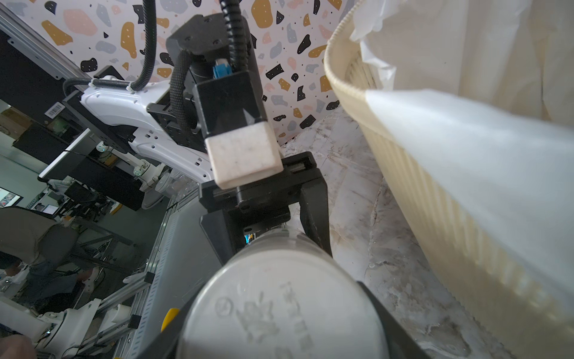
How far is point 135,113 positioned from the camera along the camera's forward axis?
27.2cm

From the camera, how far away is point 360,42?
11.9 centimetres

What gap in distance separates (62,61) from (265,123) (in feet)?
2.45

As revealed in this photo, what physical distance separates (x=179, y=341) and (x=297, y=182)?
108mm

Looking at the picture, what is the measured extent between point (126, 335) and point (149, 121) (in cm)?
62.0

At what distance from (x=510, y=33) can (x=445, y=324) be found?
279 millimetres

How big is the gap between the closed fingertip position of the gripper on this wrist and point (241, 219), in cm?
7.1

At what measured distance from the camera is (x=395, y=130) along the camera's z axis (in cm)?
6.8

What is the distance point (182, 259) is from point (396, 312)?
58.8 cm

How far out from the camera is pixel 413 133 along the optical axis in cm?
6.3

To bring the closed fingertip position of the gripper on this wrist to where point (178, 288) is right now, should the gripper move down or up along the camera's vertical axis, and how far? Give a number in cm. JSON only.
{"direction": "down", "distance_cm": 23.2}

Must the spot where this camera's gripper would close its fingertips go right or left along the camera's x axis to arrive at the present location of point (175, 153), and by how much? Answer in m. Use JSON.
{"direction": "left", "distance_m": 0.196}

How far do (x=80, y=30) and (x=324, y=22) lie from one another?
0.62 meters

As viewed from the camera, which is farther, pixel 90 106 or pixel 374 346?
pixel 90 106

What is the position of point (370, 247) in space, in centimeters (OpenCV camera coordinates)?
(14.6, 10.8, 33.5)

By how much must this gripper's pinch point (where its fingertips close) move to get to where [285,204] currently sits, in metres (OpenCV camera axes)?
(0.001, -0.031, 0.071)

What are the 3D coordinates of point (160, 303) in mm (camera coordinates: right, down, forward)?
(-343, 326, 561)

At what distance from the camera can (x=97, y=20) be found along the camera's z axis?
487mm

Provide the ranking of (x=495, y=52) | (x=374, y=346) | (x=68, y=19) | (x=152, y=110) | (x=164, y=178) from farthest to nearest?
1. (x=164, y=178)
2. (x=68, y=19)
3. (x=152, y=110)
4. (x=495, y=52)
5. (x=374, y=346)

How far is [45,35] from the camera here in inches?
19.14

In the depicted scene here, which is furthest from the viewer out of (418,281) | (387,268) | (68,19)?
(68,19)

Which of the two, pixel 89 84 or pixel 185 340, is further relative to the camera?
pixel 89 84

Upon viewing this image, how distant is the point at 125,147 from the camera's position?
34.5 centimetres

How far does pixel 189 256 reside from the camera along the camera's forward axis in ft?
2.00

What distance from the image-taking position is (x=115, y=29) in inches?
19.64

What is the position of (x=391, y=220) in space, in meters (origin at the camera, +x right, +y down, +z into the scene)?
(0.184, 0.066, 0.340)
